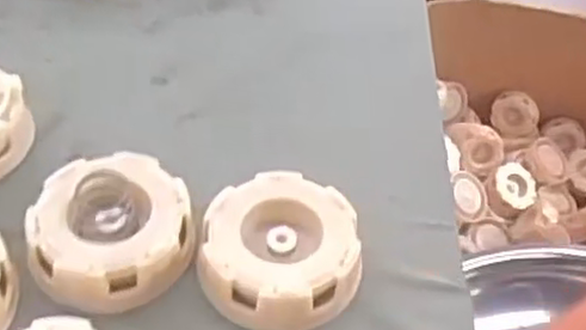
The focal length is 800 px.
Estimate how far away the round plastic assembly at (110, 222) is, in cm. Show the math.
Endpoints: (24, 232), (195, 232)
Real span ≈ 6.6 cm
Apparent span = 195 − 24 = 171 px
Depth = focal length × real span ÷ apparent span = 800 × 6.6 ÷ 171 = 30.9 cm
